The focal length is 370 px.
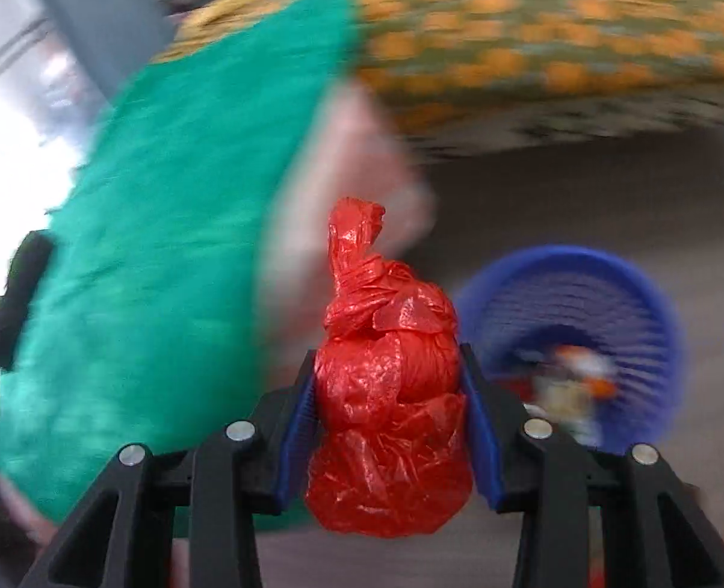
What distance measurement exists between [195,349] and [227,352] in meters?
0.027

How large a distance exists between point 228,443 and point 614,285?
0.427 m

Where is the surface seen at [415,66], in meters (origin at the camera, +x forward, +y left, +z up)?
(0.424, -0.068, 0.302)

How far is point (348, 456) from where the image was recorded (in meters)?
0.095

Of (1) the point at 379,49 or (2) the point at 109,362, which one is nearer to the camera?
(2) the point at 109,362

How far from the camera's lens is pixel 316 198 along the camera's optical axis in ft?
0.764

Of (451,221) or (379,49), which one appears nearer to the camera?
(379,49)

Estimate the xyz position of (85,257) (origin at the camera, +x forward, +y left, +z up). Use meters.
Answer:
(0.361, 0.340, 0.039)

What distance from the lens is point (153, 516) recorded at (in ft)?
0.190

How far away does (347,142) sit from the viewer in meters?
0.265

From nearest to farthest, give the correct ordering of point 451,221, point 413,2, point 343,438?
point 343,438 → point 413,2 → point 451,221

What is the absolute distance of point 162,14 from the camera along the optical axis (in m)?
1.409

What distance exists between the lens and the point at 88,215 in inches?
17.17

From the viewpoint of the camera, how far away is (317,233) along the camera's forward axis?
221mm

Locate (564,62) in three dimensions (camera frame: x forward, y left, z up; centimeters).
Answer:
(35.4, -25.7, 29.5)

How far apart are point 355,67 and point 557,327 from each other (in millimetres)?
475

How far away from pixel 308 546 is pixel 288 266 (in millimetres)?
592

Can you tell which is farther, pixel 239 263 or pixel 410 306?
pixel 239 263

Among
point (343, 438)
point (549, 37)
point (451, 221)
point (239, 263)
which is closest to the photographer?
point (343, 438)

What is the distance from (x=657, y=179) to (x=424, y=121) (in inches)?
22.64

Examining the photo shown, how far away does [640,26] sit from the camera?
11.59 inches

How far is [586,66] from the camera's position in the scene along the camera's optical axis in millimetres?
345

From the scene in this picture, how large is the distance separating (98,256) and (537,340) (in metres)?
0.603
